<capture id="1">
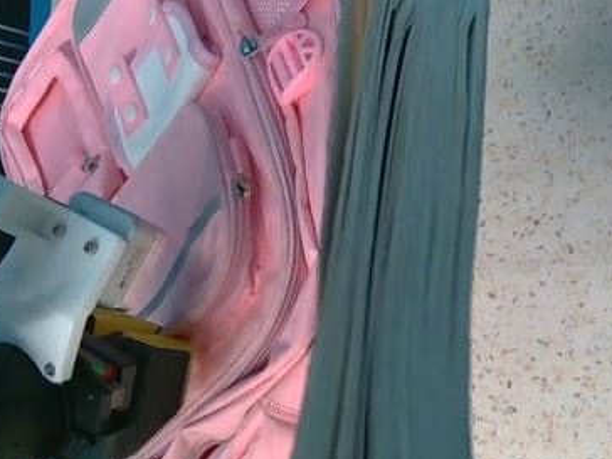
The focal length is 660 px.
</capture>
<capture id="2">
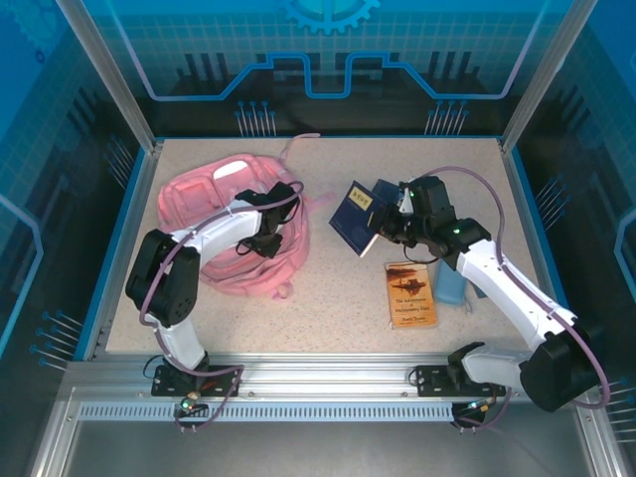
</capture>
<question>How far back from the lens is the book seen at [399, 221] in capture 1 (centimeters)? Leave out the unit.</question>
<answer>6.9</answer>
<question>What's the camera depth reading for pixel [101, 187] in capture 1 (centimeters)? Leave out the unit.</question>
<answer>48.8</answer>
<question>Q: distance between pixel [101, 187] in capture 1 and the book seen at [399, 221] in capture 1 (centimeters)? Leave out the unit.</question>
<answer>44.8</answer>
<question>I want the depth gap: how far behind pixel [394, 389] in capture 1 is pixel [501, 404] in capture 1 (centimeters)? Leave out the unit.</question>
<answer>23.3</answer>
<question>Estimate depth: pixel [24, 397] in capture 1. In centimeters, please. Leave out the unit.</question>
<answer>28.5</answer>
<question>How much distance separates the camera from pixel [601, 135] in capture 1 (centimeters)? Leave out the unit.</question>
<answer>27.5</answer>
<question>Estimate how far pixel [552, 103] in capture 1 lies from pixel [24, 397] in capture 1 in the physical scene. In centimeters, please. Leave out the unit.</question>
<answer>26.4</answer>
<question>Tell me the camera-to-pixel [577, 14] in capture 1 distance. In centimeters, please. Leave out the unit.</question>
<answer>28.9</answer>
